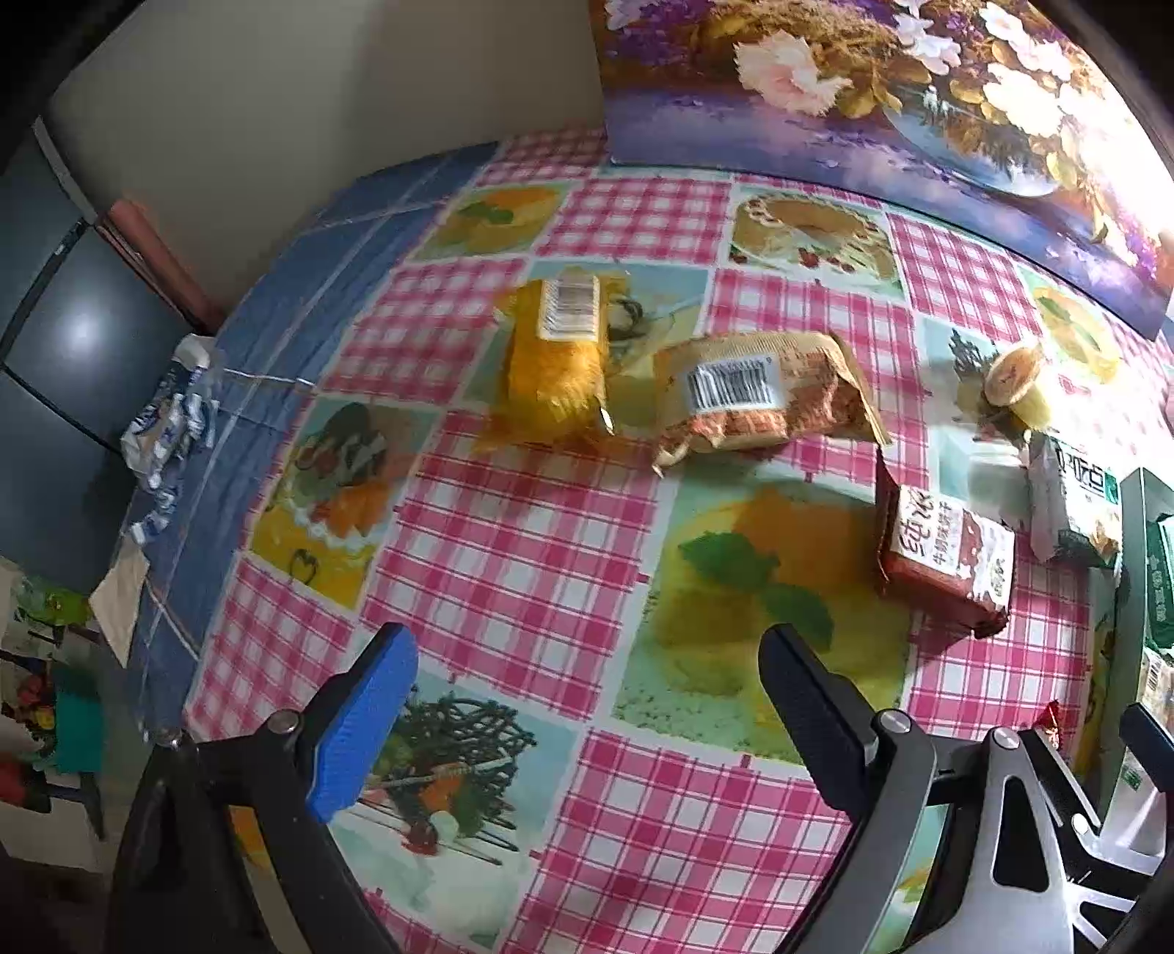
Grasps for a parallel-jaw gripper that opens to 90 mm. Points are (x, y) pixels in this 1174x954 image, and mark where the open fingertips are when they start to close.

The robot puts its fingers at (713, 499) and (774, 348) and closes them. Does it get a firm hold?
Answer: Yes

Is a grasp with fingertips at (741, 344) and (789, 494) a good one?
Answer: Yes

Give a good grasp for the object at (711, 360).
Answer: [[660, 343], [721, 508]]

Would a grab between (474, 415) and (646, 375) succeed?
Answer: Yes

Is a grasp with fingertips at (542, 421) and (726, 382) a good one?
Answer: No

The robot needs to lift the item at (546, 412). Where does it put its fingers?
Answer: [[480, 389], [648, 368]]

